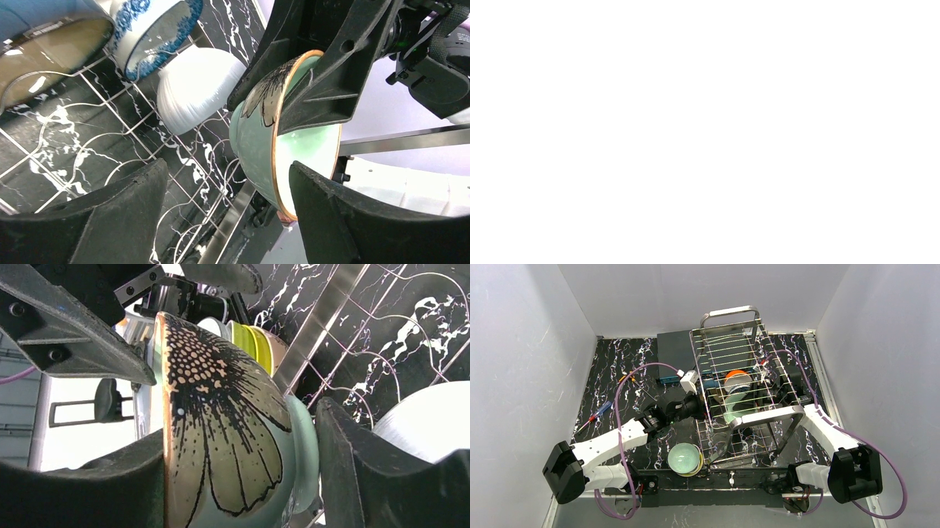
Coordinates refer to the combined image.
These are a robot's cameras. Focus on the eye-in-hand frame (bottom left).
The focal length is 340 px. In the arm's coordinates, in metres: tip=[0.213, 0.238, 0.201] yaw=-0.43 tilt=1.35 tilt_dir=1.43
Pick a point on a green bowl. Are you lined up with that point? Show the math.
Green bowl: at (220, 407)
Spot straight below the gripper: (459, 431)
Error right in the image ~ 0.033 m, after correcting for the viewing angle (in raw pixels, the point is left of the landing spot)
Error up in the image ~ -0.012 m, after correcting for the viewing angle (in raw pixels, the point is above the landing spot)
Image right, in the arm's axes = (cos(yaw), sin(yaw)) = (cos(-0.43), sin(-0.43)) = (0.909, -0.417)
Image up, in the arm's axes = (-sin(yaw), cos(yaw)) = (0.417, 0.909)
Move = error right * image right + error up * image up = 0.033 * (0.909, -0.417) + (-0.012) * (0.417, 0.909) = (0.025, -0.025) m
Target = tip + move = (0.213, 0.238) + (0.025, -0.025) = (0.238, 0.213) m
Distance to move = sqrt(0.025**2 + (-0.025)**2) = 0.035 m
Lined up (within 0.02 m)? 0.035 >= 0.02, so no
